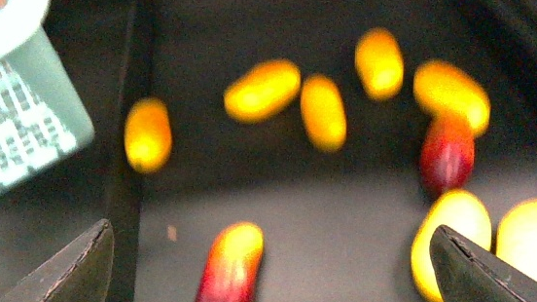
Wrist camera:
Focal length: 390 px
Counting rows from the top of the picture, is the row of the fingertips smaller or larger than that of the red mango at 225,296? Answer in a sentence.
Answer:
The row number is smaller for the fingertips.
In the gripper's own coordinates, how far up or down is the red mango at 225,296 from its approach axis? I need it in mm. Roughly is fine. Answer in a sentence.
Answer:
Measured in the wrist cam image, the red mango at 225,296's vertical distance from the end effector's aim line is 259mm down.
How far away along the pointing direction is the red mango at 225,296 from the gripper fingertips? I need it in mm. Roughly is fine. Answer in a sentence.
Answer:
The axial distance from the jaws to the red mango at 225,296 is 192mm.
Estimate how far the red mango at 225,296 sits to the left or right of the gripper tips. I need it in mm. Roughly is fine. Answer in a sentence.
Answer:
Laterally, the red mango at 225,296 lies away from the gripper tips by 24mm left.
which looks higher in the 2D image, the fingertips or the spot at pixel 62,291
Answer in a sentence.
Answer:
The fingertips are higher in the 2D image.
